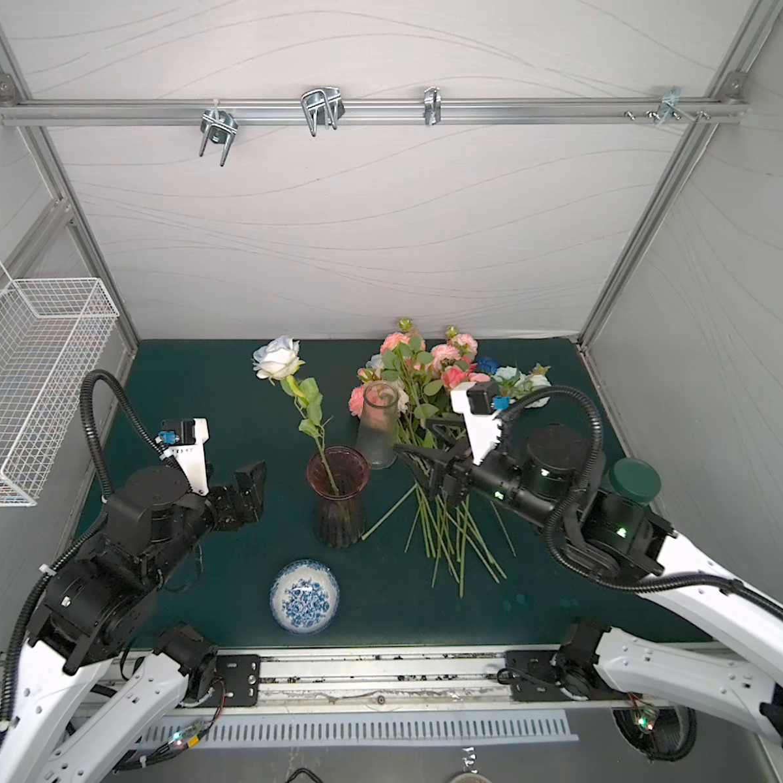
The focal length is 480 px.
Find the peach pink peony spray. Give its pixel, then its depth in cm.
(363, 375), 107.5 cm
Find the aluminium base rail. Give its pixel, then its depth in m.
(274, 679), 0.764 m
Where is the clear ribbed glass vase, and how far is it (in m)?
(377, 435), 0.971 m
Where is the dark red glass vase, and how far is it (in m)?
(338, 474), 0.809 m
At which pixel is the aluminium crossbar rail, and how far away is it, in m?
(8, 111), 0.792 m
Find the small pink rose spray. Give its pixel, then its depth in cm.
(403, 352), 110.8 cm
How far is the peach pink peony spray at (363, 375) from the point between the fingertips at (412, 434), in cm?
44.5
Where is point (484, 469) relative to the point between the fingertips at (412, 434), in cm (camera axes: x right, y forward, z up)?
7.3, -8.3, -3.2
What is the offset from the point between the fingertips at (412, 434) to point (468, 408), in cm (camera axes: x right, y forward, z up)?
5.1, -9.5, 4.1
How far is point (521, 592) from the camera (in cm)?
84.1
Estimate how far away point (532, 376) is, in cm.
109.5
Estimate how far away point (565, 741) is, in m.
0.71
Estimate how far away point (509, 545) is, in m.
0.90
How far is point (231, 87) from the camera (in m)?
0.81
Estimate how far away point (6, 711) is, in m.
0.40
